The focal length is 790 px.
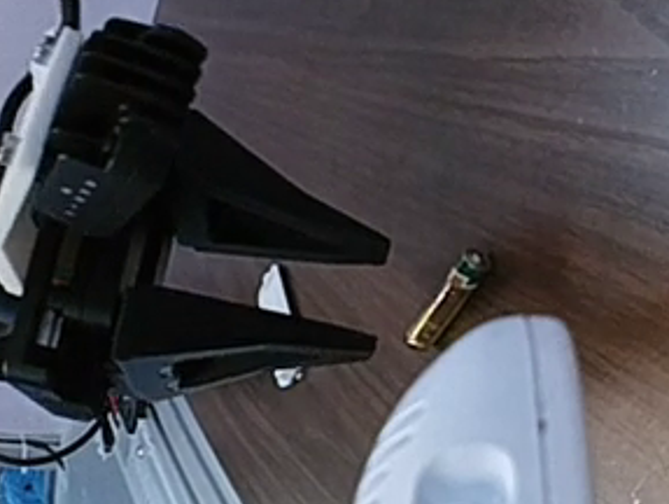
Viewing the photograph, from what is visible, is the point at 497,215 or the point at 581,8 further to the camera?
the point at 497,215

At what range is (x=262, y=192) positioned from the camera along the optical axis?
0.233 meters

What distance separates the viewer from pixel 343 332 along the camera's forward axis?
9.30 inches

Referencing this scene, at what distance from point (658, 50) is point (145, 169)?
140mm

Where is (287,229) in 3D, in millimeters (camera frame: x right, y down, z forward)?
(-15, -7, 248)

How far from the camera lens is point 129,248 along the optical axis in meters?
0.213

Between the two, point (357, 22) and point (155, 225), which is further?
point (357, 22)

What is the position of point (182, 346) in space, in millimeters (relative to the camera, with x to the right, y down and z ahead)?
(-41, 26, 213)

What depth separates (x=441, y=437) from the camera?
0.056m

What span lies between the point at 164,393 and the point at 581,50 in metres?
0.171

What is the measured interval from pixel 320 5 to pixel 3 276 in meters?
0.249

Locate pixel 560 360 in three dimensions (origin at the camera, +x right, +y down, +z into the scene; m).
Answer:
(0.017, 0.008, 0.059)

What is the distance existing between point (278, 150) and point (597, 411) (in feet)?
0.834

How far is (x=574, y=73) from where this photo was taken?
228 millimetres

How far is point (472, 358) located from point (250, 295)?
14.72 inches

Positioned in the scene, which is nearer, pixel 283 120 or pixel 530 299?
pixel 530 299

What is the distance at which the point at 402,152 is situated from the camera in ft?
1.016

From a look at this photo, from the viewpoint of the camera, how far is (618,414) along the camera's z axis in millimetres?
201

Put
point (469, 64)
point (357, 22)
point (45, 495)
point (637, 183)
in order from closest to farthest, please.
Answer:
point (637, 183) < point (469, 64) < point (357, 22) < point (45, 495)

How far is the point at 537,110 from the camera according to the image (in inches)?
9.55

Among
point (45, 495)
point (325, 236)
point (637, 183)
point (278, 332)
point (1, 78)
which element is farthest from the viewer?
point (45, 495)

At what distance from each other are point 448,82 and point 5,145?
159mm

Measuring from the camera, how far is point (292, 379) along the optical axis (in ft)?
1.209
